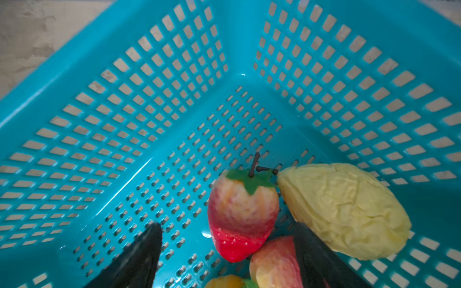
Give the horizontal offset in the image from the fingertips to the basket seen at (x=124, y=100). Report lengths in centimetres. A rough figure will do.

left: 8 cm

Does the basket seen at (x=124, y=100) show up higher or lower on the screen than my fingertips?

higher

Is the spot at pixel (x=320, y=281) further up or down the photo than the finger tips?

down

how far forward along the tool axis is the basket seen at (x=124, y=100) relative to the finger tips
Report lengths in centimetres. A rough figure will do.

6 cm

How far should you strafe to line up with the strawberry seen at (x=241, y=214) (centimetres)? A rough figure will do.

right: 1 cm

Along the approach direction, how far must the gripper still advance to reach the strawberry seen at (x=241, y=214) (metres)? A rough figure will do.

0.02 m

